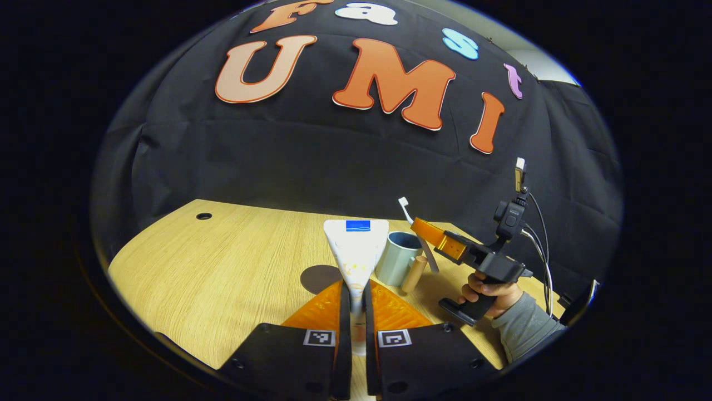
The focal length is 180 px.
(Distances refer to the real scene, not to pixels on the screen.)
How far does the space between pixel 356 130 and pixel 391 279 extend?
18.49 inches

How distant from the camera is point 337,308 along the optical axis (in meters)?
0.090

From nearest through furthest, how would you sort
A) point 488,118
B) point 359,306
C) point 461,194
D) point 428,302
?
point 359,306, point 428,302, point 488,118, point 461,194

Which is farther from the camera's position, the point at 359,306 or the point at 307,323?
the point at 359,306

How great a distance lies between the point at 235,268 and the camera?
310mm

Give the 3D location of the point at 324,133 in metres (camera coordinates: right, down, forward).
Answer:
(-0.093, -0.245, 0.491)

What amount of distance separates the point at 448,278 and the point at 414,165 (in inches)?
17.20

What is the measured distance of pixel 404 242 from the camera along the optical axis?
1.255ft

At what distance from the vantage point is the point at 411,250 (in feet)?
1.016

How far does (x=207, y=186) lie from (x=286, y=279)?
1.746ft

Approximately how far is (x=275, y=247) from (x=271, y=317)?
9.37 inches

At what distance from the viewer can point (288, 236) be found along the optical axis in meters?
0.493

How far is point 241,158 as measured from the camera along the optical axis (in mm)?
484

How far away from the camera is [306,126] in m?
0.467

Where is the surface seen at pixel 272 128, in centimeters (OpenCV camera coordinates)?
(-25.0, -26.4, 45.2)

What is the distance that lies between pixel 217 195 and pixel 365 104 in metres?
0.651

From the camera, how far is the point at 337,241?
0.115 metres

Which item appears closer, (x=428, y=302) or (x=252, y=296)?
(x=252, y=296)

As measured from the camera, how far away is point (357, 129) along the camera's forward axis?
1.629 ft

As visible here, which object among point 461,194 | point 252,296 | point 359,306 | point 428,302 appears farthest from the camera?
point 461,194

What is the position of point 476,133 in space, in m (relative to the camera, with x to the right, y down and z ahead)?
(0.486, -0.326, 0.537)

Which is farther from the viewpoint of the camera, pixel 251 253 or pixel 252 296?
pixel 251 253

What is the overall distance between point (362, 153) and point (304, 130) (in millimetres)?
201
